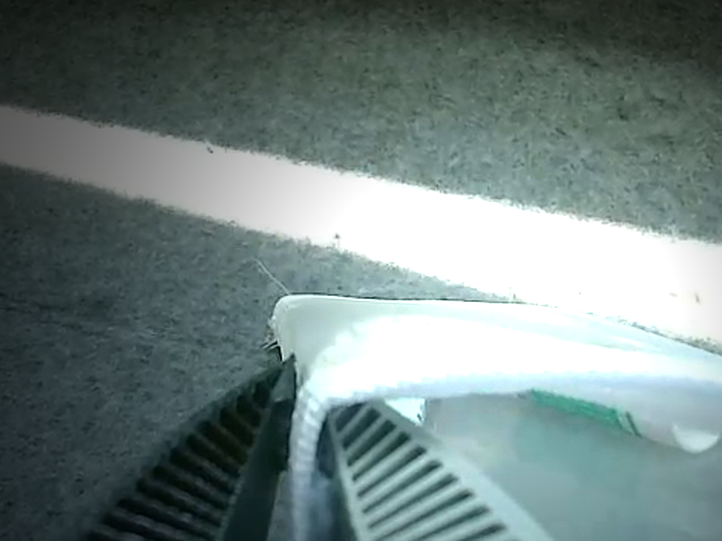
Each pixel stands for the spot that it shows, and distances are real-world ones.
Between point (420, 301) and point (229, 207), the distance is 0.098 meters.
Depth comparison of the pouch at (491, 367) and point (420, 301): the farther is point (420, 301).
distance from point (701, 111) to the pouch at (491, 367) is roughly 0.299 meters
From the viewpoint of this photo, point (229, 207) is 0.318 meters away.
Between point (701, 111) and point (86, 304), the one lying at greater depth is point (701, 111).
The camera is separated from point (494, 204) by 0.329 meters.
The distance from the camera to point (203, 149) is 0.327 meters.
